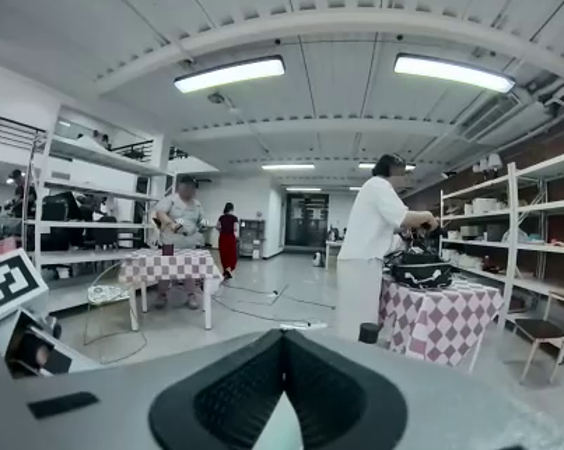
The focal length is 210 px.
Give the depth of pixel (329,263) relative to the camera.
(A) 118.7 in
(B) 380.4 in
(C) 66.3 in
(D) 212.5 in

D

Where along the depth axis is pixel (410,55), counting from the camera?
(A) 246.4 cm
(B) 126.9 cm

B

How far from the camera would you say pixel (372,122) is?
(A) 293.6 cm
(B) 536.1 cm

A

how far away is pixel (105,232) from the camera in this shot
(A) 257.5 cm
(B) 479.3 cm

A

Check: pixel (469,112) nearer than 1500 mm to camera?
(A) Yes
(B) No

B

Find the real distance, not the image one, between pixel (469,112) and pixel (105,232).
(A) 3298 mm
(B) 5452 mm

B

